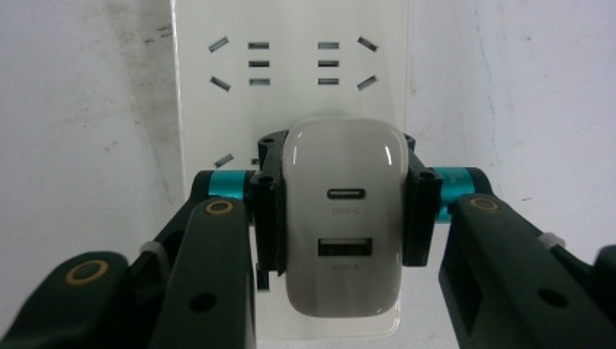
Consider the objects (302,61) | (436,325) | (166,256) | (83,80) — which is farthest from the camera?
(436,325)

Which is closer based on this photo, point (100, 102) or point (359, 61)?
point (359, 61)

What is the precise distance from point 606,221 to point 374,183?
15.1 cm

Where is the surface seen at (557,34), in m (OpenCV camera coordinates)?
(0.112, -0.063, 0.140)

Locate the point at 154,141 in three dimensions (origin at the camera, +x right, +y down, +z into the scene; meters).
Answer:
(-0.069, -0.015, 0.143)

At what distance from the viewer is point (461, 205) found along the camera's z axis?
0.078 metres

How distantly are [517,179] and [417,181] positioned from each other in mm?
101

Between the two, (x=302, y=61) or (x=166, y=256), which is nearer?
(x=166, y=256)

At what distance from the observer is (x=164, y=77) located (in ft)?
0.452

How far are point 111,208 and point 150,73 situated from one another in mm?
66

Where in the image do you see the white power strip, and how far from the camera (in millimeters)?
[291,71], 111 millimeters

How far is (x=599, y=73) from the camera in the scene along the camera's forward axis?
0.473ft

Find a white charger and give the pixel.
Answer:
(343, 224)

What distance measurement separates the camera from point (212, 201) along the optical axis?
0.266ft

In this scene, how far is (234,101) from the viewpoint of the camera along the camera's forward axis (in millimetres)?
113

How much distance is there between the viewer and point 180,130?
0.376 feet

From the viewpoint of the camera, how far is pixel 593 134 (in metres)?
0.150

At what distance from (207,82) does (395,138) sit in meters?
0.069

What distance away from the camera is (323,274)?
0.094 m
